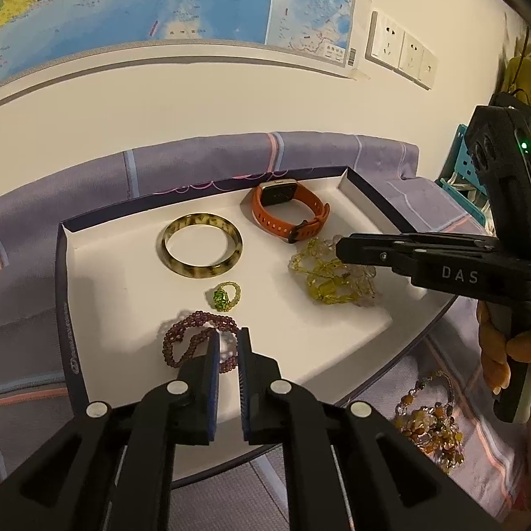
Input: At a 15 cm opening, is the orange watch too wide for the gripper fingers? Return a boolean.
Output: false
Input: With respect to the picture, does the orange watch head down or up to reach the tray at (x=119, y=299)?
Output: down
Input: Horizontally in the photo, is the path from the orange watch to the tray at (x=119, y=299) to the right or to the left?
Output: left
